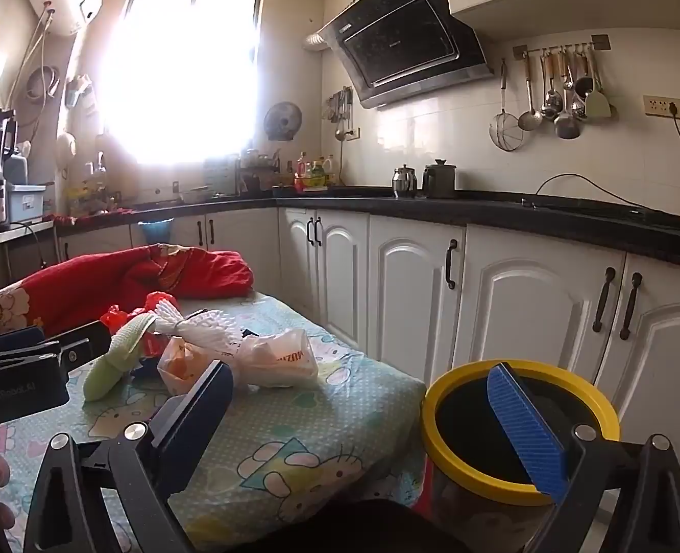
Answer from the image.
The depth at the bin at x=472, y=433 is 437 millimeters.
The z-distance from the camera to pixel x=500, y=223 is 608 millimeters.
The distance between the camera and pixel x=504, y=340 comes out to 651 millimeters.
Depth comparison of pixel x=232, y=32 and pixel x=511, y=142: the farther is pixel x=232, y=32.
Pixel x=290, y=501 is at a depth of 200 millimeters.
